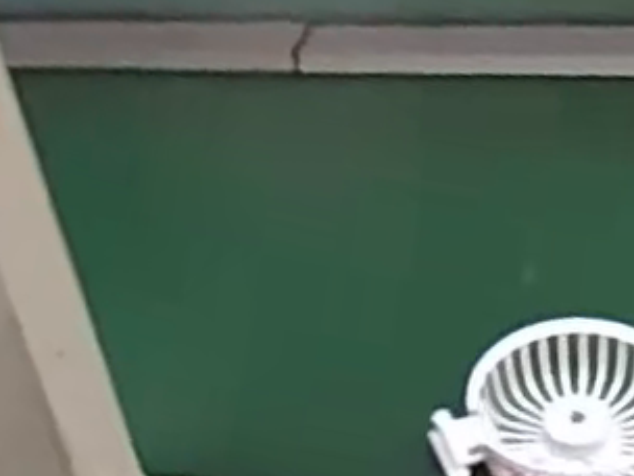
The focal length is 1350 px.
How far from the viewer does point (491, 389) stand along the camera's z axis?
0.575 metres

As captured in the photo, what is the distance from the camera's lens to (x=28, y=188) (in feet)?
1.565

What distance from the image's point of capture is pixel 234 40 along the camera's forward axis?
2.737 ft

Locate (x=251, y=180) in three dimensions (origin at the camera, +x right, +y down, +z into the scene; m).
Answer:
(-0.041, -0.036, 0.857)

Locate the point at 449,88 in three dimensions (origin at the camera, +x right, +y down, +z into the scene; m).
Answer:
(0.086, -0.097, 0.879)

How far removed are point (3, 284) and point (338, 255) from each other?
433mm

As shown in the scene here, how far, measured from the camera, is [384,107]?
0.872 metres

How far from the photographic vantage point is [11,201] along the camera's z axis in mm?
468

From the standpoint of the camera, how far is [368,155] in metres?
0.875

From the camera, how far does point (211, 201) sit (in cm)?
85.1

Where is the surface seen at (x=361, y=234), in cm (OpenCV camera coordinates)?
(2.9, -0.2, 88.2)

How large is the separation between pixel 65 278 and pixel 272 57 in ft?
1.203

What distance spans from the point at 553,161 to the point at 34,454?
454mm

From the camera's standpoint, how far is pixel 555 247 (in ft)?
2.813

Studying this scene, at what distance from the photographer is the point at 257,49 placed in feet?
2.757

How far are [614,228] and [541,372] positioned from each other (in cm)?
29.4
